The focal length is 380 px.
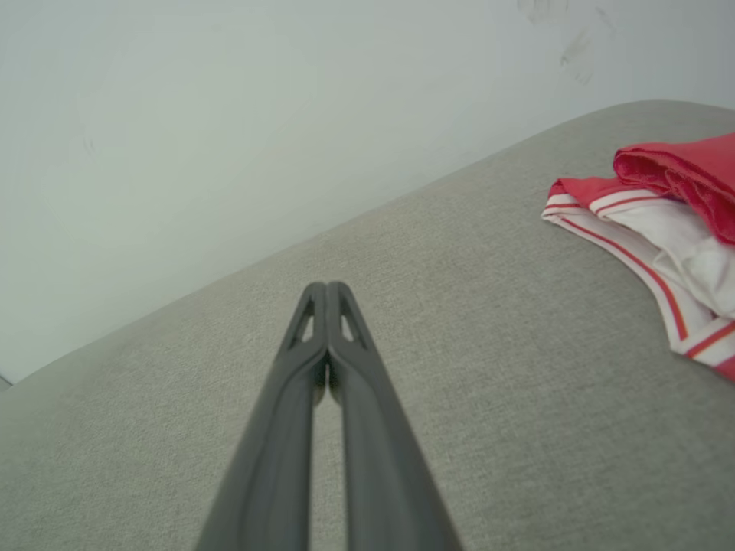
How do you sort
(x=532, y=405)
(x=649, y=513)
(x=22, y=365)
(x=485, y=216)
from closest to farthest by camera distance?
(x=649, y=513), (x=532, y=405), (x=485, y=216), (x=22, y=365)

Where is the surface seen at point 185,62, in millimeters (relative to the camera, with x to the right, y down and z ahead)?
(-279, -330, 541)

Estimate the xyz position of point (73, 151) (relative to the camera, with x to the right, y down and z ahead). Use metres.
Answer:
(-0.509, -0.218, 0.588)

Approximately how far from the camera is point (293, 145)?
0.621 meters

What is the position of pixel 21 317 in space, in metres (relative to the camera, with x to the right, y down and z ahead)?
(-0.790, 0.098, 0.757)

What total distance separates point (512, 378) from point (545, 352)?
2.4cm

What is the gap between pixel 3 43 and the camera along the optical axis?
49.6cm

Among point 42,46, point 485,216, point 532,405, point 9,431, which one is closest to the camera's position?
point 532,405

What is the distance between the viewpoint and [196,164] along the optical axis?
0.620 meters

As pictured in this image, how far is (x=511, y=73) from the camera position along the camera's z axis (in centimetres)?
59.9

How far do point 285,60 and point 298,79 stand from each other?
33mm

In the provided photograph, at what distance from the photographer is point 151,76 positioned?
545mm

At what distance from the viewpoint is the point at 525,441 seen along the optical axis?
0.626ft

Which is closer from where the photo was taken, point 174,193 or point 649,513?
point 649,513

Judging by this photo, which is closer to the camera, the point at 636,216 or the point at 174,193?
the point at 636,216

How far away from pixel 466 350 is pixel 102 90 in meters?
0.668

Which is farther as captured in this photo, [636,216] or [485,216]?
[485,216]

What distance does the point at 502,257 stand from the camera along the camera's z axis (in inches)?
11.60

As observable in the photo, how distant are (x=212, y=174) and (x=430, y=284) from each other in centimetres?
49.7

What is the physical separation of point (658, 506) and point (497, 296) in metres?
0.137

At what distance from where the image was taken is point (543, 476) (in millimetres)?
178

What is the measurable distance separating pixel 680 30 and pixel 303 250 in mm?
658

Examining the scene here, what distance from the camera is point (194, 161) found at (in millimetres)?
617
